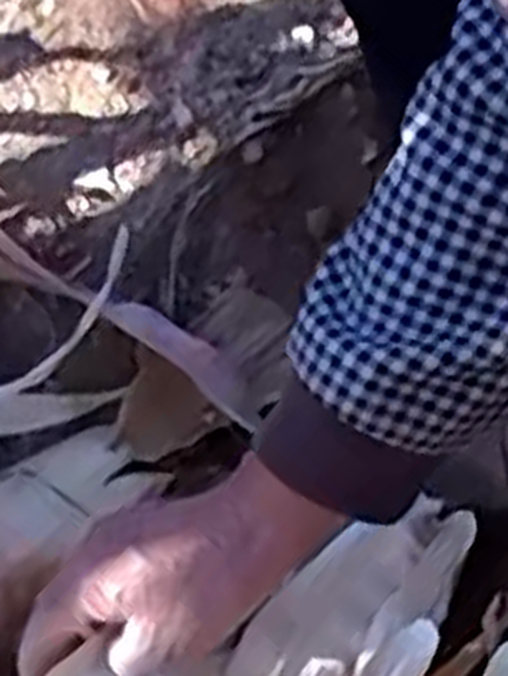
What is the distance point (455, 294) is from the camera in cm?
42.9

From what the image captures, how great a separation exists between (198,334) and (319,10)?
0.707 feet

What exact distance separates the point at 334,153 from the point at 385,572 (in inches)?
10.08

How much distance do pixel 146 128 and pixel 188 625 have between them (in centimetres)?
33.6

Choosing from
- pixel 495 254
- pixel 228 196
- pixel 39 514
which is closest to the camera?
pixel 495 254

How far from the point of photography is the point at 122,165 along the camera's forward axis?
71.0 cm

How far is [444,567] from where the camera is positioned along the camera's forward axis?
1.869ft

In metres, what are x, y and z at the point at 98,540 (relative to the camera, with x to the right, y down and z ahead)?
(-0.065, 0.086, 0.519)

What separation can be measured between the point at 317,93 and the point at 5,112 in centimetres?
18.8

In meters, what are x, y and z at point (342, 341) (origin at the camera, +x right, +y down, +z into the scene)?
(0.032, 0.001, 0.444)

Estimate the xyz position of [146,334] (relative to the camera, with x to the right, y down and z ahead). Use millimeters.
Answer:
(-58, -1, 674)

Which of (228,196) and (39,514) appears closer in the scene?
(39,514)

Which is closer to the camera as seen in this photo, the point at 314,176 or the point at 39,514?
the point at 39,514

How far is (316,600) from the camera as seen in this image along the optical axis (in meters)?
0.577

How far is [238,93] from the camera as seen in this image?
0.721 metres

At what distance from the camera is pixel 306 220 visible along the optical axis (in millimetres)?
712

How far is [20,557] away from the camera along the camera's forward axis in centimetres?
61.8

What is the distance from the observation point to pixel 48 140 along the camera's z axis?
0.731 meters

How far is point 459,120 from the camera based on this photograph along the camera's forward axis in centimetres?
41.1

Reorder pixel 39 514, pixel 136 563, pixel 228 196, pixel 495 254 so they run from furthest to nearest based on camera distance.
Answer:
pixel 228 196 > pixel 39 514 > pixel 136 563 > pixel 495 254

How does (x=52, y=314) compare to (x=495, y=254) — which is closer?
(x=495, y=254)

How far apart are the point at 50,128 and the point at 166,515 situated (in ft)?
1.032

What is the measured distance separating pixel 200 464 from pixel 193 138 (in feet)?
0.621
